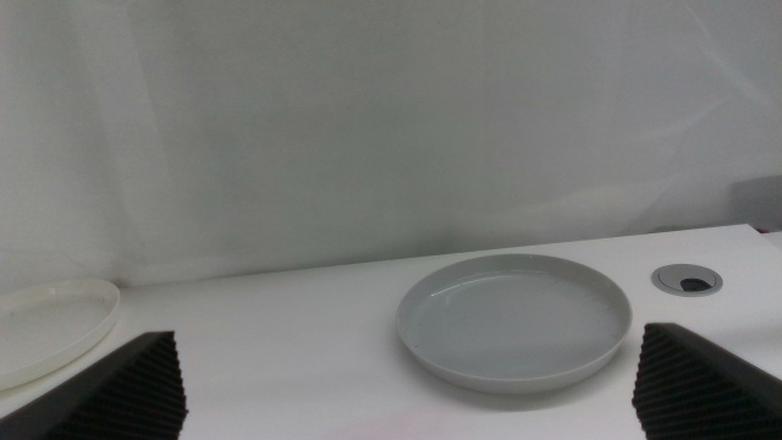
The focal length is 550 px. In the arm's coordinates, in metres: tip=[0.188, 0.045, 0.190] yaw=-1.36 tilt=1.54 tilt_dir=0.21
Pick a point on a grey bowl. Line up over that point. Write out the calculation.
Grey bowl: at (516, 320)
Where the gripper would land: below the picture
Error right in the picture ≈ 0.081 m
Error up in the picture ≈ 0.300 m
Picture right, in the arm's axes = (cos(yaw), sin(yaw)) = (cos(-1.36), sin(-1.36)) = (0.209, -0.978)
Picture up, in the arm's axes = (-sin(yaw), cos(yaw)) = (0.978, 0.209)
Move = error right × picture right + error up × picture up = 0.081 × (0.209, -0.978) + 0.300 × (0.978, 0.209) = (0.310, -0.017) m
Goal = tip + move = (0.188, 0.045) + (0.310, -0.017) = (0.498, 0.028) m
Length of the move = √(0.310² + (-0.017)²) = 0.310 m
Lined up already (within 0.02 m)? 0.310 ≥ 0.02, so no
